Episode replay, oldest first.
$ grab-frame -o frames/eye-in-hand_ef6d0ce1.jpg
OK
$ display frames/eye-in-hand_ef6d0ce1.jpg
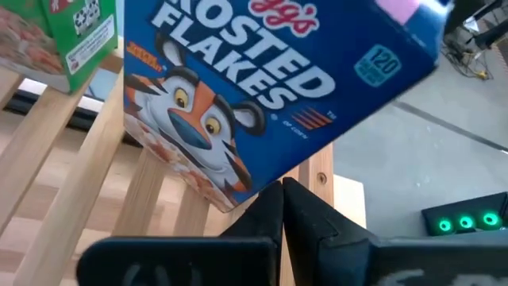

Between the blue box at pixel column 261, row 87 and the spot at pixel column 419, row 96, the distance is 271.9 cm.
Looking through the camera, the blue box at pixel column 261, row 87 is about 6.5 cm away.
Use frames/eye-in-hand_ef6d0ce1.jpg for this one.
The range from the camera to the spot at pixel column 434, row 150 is 207.5 cm.
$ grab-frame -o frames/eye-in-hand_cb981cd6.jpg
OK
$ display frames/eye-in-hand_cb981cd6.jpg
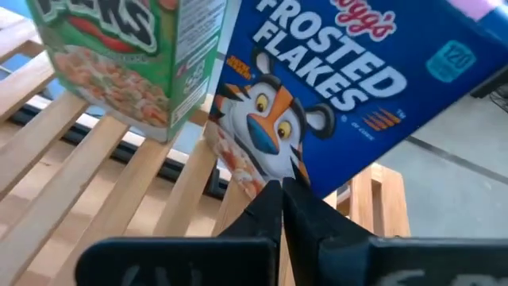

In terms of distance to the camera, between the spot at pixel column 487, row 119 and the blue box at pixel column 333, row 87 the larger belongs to the spot at pixel column 487, row 119.
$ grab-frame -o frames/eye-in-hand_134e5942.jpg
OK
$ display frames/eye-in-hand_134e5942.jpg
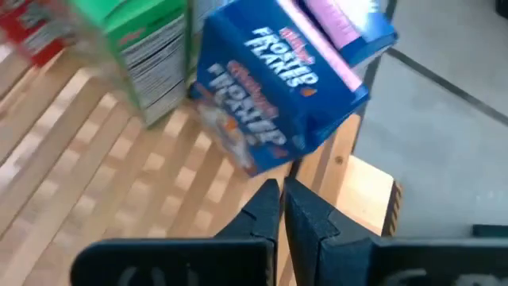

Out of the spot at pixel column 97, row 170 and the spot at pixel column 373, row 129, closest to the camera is the spot at pixel column 97, row 170.
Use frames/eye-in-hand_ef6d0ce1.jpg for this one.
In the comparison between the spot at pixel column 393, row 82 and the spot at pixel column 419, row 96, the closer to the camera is the spot at pixel column 393, row 82.
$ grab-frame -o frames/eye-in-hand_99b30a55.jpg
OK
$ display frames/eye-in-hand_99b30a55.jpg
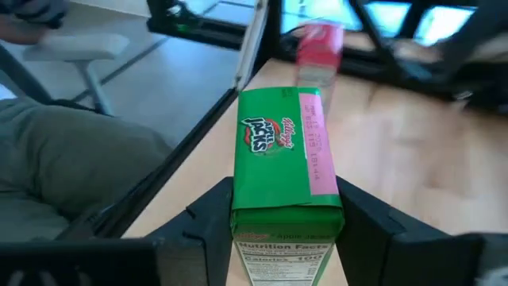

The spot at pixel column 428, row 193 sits 28.1 cm from the camera.
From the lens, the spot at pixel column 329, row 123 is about 35.6 cm away.
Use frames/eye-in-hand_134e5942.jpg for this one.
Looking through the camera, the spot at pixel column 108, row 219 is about 18.0 cm away.
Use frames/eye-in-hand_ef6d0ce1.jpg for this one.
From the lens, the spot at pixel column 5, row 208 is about 10.5 cm away.
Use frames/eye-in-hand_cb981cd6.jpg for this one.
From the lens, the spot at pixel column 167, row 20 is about 8.6 cm away.
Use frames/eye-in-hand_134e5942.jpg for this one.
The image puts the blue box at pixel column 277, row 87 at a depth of 10.9 cm.
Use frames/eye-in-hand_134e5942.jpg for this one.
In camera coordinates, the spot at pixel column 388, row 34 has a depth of 12.2 cm.
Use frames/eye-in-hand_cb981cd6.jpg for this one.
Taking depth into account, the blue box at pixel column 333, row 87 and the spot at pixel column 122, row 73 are 9.1 cm apart.
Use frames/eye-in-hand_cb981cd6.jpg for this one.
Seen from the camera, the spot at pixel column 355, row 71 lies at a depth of 7.1 cm.
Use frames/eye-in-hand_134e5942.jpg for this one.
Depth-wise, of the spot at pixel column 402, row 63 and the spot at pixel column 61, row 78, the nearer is the spot at pixel column 61, row 78.
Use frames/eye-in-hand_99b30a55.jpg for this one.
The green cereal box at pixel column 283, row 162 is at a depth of 9.5 cm.
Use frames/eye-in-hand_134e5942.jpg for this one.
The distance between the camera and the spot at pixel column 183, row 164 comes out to 20.3 cm.
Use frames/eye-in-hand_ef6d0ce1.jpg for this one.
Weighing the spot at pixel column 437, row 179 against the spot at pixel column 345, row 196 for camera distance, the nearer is the spot at pixel column 345, row 196.
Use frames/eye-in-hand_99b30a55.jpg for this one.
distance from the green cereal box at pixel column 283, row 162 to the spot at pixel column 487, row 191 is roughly 31.1 cm
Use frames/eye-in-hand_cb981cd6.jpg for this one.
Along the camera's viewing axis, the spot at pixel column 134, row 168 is 13.4 cm out.
